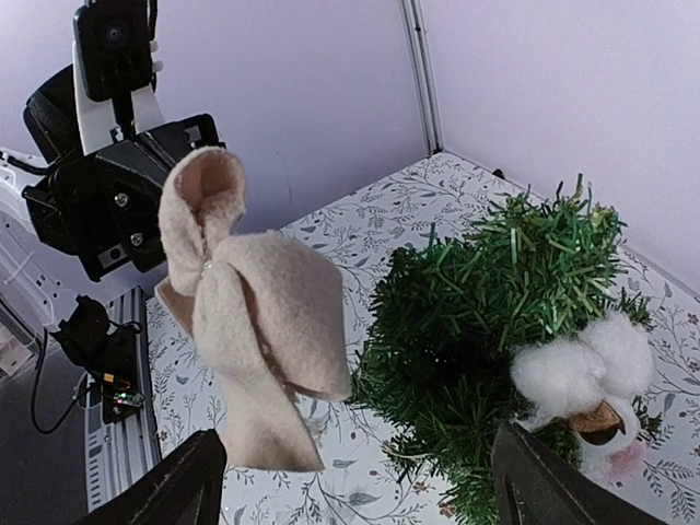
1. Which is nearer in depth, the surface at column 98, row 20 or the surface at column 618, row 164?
surface at column 98, row 20
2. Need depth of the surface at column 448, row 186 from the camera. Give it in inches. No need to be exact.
27
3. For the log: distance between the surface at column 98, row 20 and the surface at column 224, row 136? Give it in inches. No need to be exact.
21
